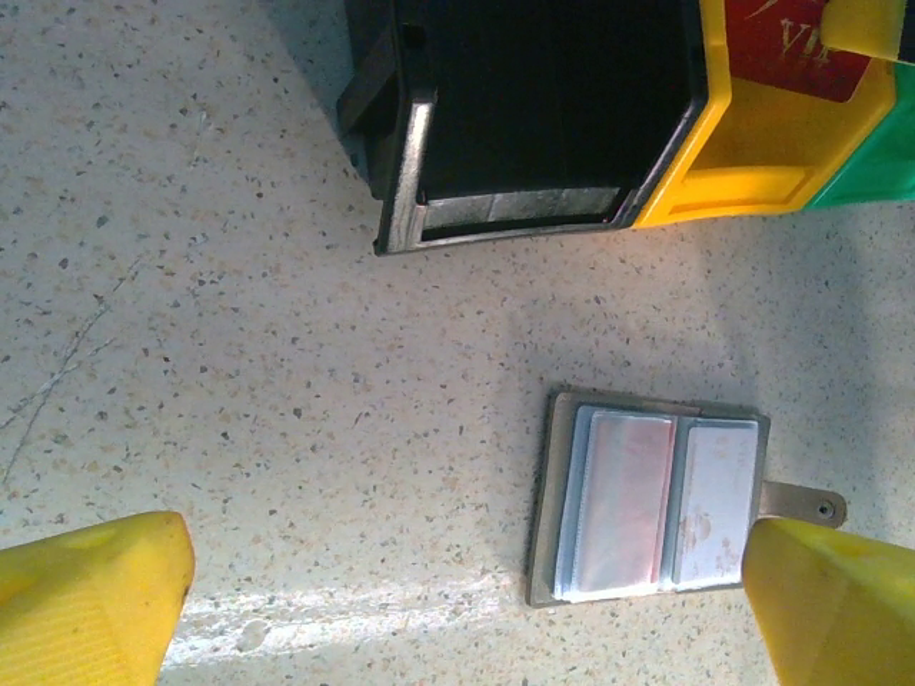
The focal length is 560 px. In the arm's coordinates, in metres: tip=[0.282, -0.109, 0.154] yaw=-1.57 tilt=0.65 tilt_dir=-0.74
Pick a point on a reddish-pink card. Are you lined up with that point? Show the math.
Reddish-pink card: at (625, 493)
Where the gripper would land if it went straight down: (301, 426)
Error right in the picture ≈ 0.157 m
Error up in the picture ≈ -0.043 m
Picture right, in the arm's axes = (cos(yaw), sin(yaw)) = (cos(-1.57), sin(-1.57)) = (0.001, -1.000)
Picture up, in the arm's axes = (-sin(yaw), cos(yaw)) = (1.000, 0.001)
Move = error right × picture right + error up × picture up = 0.157 × (0.001, -1.000) + (-0.043) × (1.000, 0.001) = (-0.043, -0.157) m
Goal = tip + move = (0.282, -0.109) + (-0.043, -0.157) = (0.239, -0.266) m
Distance to move = √((-0.043)² + (-0.157)²) = 0.163 m
Lined up (within 0.02 m)? 0.163 ≥ 0.02, so no
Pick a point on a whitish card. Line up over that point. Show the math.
Whitish card: at (711, 503)
Where the gripper would land if it went straight down: (301, 426)
Error right in the picture ≈ 0.219 m
Error up in the picture ≈ -0.056 m
Picture right, in the arm's axes = (cos(yaw), sin(yaw)) = (cos(-1.57), sin(-1.57)) = (0.001, -1.000)
Picture up, in the arm's axes = (-sin(yaw), cos(yaw)) = (1.000, 0.001)
Move = error right × picture right + error up × picture up = 0.219 × (0.001, -1.000) + (-0.056) × (1.000, 0.001) = (-0.056, -0.219) m
Goal = tip + move = (0.282, -0.109) + (-0.056, -0.219) = (0.226, -0.328) m
Distance to move = √((-0.056)² + (-0.219)²) = 0.226 m
Already lined up (within 0.02 m)? 0.226 ≥ 0.02, so no
